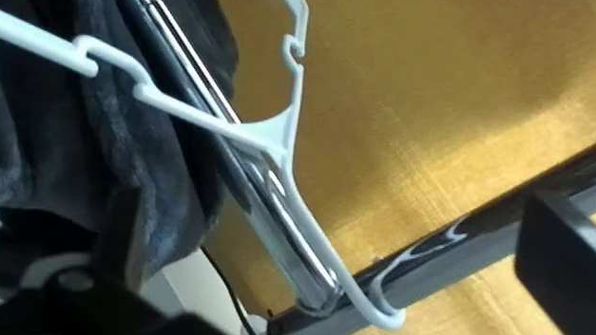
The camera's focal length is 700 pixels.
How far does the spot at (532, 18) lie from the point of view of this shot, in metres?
0.835
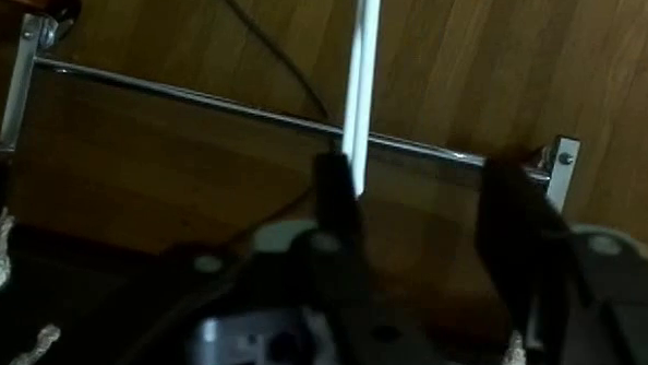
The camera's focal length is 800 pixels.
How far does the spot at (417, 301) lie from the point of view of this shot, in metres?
1.184
